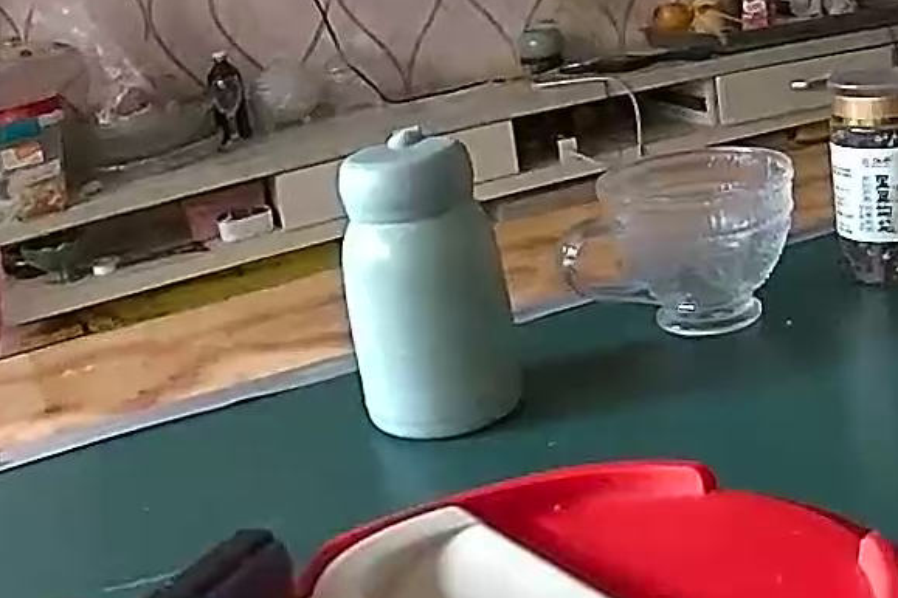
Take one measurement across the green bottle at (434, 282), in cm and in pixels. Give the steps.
Physical size ≈ 8.1 cm
Edges: (345, 299), (502, 270)
Size in pixels = √((502 - 345)² + (299 - 270)²) = 160 px
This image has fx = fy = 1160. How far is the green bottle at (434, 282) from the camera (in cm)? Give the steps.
Distance from the camera = focal length · physical size / size in pixels = 1160 · 8.1 / 160 = 58.7 cm
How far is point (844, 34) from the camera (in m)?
2.860
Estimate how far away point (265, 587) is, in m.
0.132
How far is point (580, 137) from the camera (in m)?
2.628
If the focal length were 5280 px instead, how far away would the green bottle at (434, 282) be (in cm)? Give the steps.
Distance from the camera = focal length · physical size / size in pixels = 5280 · 8.1 / 160 = 267.3 cm
